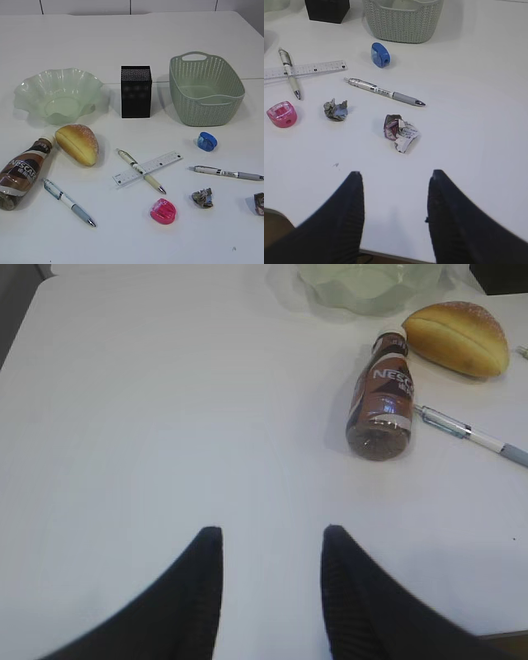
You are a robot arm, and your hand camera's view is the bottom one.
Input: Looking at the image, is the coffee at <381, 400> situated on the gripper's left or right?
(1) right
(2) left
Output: 1
